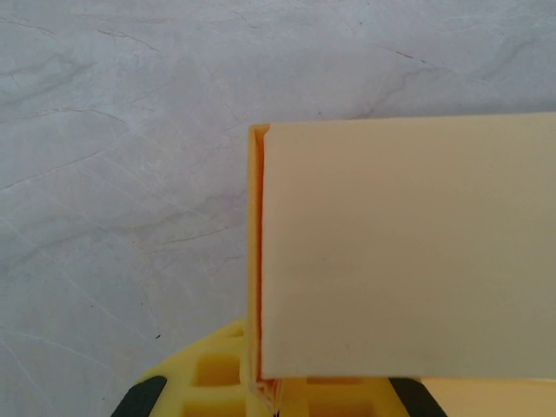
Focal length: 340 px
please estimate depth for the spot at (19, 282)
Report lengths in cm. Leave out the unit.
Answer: 16.2
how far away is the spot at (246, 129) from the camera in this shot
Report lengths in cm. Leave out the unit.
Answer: 18.1
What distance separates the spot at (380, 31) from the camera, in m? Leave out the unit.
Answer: 0.197
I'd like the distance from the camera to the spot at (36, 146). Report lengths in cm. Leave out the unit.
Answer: 19.3
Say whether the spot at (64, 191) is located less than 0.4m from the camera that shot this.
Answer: Yes
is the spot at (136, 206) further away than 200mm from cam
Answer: No
